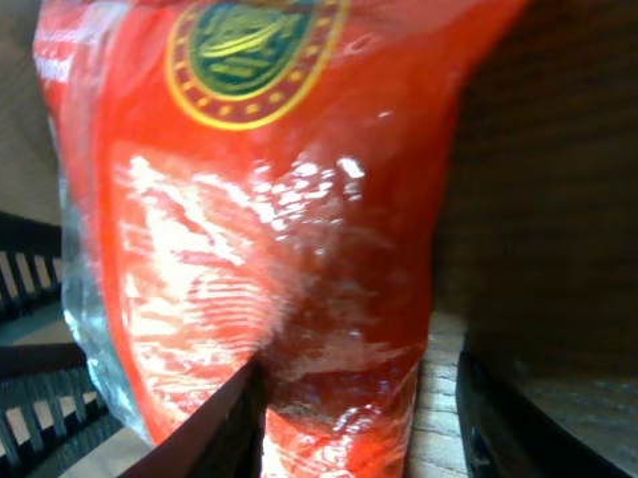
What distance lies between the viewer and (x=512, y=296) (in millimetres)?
81

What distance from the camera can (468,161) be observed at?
81 mm

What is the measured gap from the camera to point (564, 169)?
0.230ft

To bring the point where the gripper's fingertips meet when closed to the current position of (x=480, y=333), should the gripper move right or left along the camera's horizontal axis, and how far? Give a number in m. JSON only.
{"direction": "right", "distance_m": 0.027}

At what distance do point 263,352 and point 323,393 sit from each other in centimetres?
1.5

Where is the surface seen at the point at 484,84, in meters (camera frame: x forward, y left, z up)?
(0.076, -0.030, 0.028)

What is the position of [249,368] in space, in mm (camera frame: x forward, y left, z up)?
(89, 14, -26)

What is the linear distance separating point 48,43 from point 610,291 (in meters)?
0.131

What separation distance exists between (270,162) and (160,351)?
54 mm

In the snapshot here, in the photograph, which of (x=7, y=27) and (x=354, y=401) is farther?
(x=7, y=27)

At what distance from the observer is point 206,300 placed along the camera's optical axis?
0.088 m

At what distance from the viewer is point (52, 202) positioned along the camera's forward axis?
209 millimetres

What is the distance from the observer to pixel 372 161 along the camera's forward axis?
0.067m

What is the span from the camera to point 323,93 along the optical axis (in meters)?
0.066

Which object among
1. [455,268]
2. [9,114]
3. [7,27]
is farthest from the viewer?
[9,114]

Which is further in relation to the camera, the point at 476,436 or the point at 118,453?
the point at 118,453

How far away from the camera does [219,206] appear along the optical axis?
79 millimetres

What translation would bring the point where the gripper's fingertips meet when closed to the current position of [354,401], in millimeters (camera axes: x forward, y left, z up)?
(-5, -1, 0)

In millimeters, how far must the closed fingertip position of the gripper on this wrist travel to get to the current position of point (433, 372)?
20

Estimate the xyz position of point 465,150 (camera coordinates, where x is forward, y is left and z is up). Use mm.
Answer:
(80, -28, 17)

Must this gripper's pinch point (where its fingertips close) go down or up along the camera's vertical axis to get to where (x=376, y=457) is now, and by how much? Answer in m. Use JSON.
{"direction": "down", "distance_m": 0.017}

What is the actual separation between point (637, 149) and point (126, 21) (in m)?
0.095

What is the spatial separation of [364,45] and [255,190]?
29 millimetres

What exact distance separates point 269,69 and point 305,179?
0.061ft

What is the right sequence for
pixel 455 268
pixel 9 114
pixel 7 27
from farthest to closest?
pixel 9 114 → pixel 7 27 → pixel 455 268

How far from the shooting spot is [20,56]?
19.1cm
